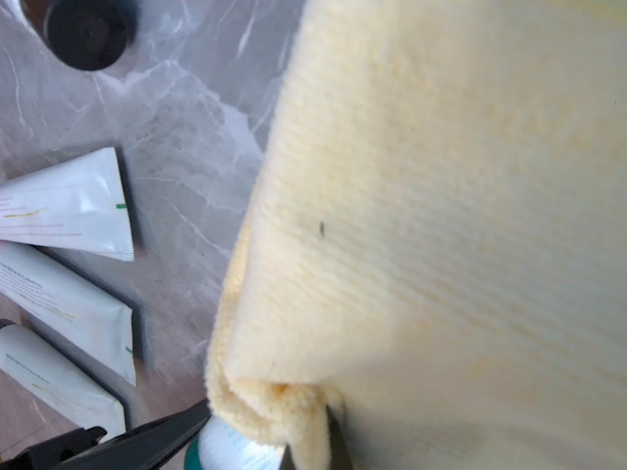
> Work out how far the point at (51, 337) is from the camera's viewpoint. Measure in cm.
28.3 centimeters
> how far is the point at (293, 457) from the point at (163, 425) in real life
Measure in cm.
8.5 centimeters
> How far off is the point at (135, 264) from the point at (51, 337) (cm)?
17.0 centimeters
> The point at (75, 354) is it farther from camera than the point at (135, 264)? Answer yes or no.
Yes
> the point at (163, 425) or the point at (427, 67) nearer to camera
The point at (427, 67)
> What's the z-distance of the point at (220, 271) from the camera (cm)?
14.4 centimeters
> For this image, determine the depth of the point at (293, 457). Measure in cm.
7.7 centimeters
